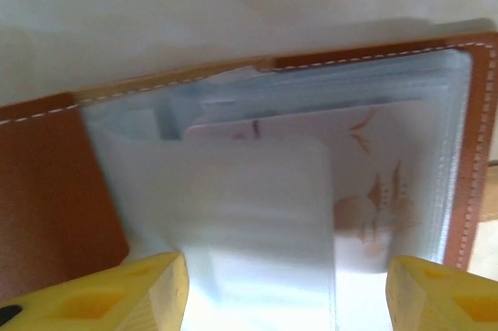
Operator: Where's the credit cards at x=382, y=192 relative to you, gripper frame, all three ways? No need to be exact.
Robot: 25 mm right, 18 mm up and 10 mm forward from the fingertips.
